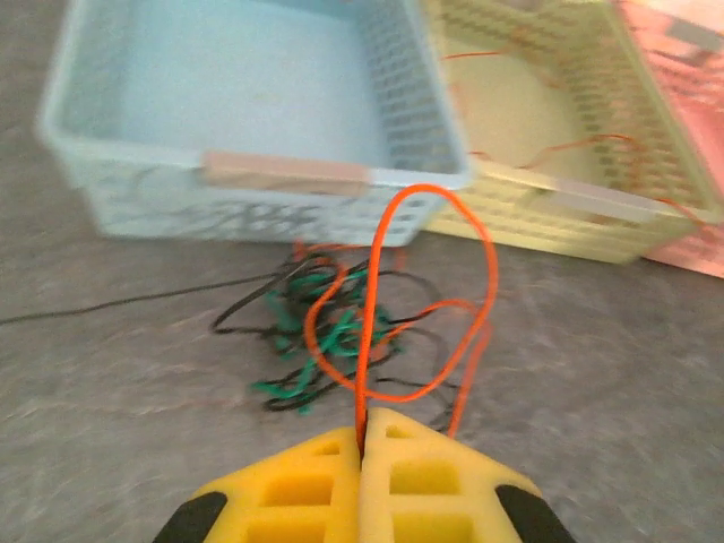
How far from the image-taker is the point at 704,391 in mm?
333

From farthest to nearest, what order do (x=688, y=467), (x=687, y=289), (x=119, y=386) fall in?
(x=687, y=289) → (x=688, y=467) → (x=119, y=386)

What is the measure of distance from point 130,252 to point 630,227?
33.0 cm

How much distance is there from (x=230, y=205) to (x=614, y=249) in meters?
0.290

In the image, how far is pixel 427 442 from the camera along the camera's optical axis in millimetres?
74

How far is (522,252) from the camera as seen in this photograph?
350mm

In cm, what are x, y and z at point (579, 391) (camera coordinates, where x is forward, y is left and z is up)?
(30.0, -15.1, -8.1)

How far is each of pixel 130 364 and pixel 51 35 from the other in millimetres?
262

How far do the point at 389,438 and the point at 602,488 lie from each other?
0.861ft

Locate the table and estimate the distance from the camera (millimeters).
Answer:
[113,429], 210 millimeters

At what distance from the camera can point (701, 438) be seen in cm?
31.0

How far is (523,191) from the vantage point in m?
0.278

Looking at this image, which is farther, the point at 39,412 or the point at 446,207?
the point at 446,207

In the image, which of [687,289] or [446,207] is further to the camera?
[687,289]

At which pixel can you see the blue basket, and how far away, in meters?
[283,170], 0.208 meters

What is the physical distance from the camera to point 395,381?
0.867 ft

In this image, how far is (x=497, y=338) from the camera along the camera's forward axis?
0.301 meters

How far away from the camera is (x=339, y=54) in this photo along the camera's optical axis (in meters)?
0.405

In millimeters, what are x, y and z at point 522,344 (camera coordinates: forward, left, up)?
(305, -114, -49)
